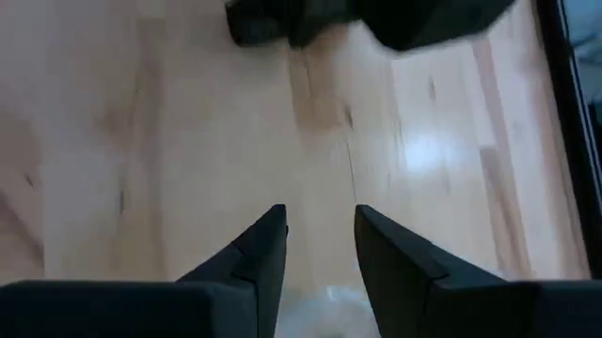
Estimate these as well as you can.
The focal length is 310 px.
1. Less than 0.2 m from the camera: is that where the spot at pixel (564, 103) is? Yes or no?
No.
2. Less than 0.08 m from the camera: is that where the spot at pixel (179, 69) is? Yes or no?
No.
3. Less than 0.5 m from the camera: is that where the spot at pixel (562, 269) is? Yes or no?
Yes.
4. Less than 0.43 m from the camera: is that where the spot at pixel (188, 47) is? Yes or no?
Yes.
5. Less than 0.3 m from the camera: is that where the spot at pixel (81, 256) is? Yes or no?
Yes.
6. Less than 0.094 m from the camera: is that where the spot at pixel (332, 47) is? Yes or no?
No.
